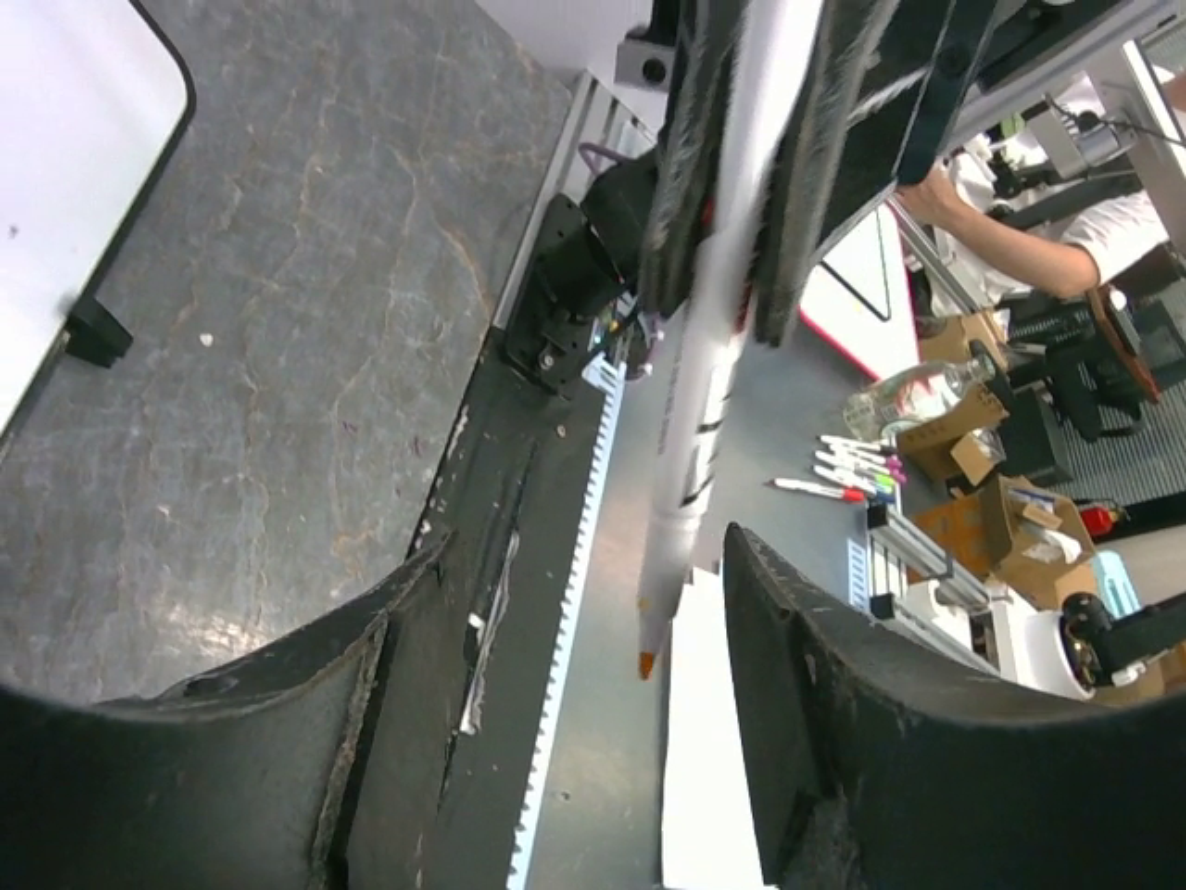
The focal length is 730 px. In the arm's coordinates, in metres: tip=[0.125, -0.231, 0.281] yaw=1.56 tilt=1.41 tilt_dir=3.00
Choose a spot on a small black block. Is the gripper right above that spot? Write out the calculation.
Small black block: pixel (91, 334)
Where the gripper would land: (592, 541)
Gap right in the picture ≈ -0.100 m
Gap up in the picture ≈ 0.147 m
Picture right, in the arm's axes = (cos(yaw), sin(yaw)) = (cos(1.56), sin(1.56)) = (0.011, 1.000)
Picture up, in the arm's axes = (-sin(yaw), cos(yaw)) = (-1.000, 0.011)
Move = gap right · picture right + gap up · picture up = -0.100 · (0.011, 1.000) + 0.147 · (-1.000, 0.011) = (-0.148, -0.098) m
New position = tip + move = (0.125, -0.231) + (-0.148, -0.098) = (-0.023, -0.329) m
Distance to move = √((-0.148)² + (-0.098)²) = 0.178 m
Lined up (within 0.02 m)? 0.178 ≥ 0.02, so no
